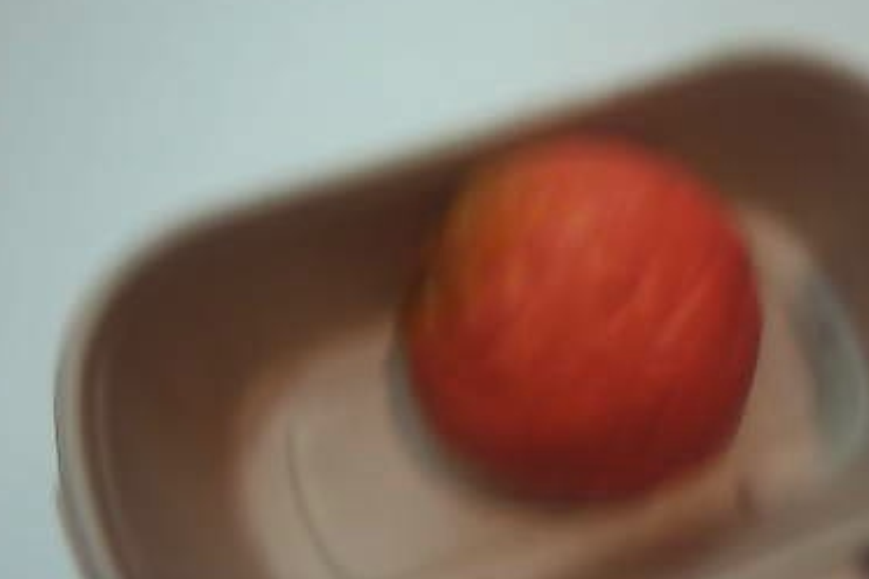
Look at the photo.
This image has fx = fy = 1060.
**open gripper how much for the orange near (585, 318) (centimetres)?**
Best guess: 6.6 centimetres.

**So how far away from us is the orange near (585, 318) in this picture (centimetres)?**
18.3 centimetres or so.

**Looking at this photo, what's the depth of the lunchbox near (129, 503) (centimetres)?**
It's 19.7 centimetres away.

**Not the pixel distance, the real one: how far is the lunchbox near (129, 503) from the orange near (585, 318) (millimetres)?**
Around 92 millimetres, point to point.

